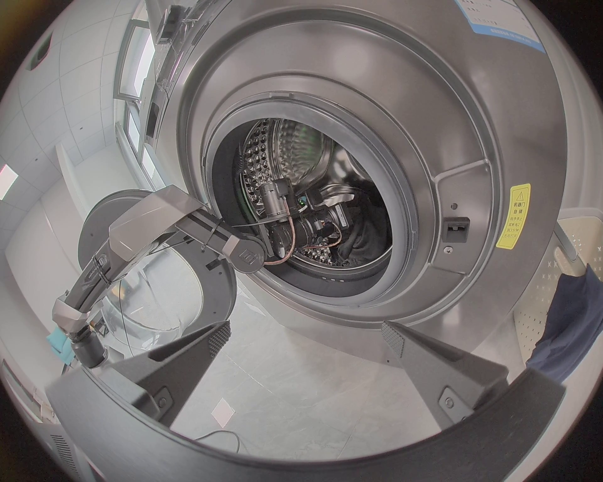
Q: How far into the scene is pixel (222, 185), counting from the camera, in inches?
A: About 10.2 inches from the camera.
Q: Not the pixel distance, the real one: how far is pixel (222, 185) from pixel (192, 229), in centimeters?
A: I'd say 10.1 centimeters.
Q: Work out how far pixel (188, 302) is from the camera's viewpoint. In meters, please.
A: I'd say 0.334 meters.
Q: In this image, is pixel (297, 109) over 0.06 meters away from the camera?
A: yes
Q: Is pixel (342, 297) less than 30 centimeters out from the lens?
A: yes
